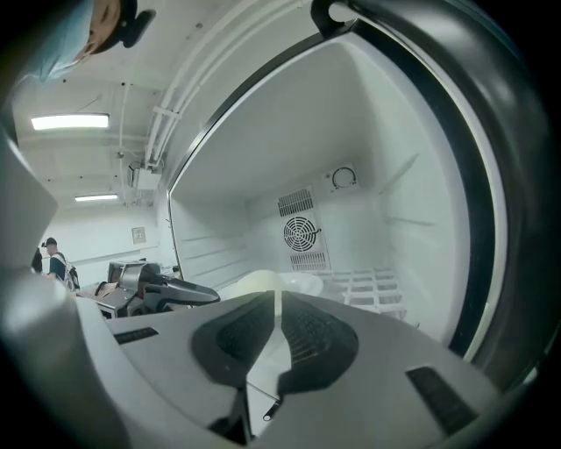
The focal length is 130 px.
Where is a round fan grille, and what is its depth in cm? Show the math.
Location: (301, 231)
Endpoints: (284, 226), (315, 241)
Span in pixels = √((315 − 284)² + (241 − 226)²) = 34 px
Physical span ≈ 7.9 cm
Distance = focal length × physical span ÷ span in pixels = 130 × 7.9 ÷ 34 = 30.2 cm
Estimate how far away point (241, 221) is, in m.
0.386
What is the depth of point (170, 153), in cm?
219.4
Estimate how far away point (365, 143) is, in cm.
15.4
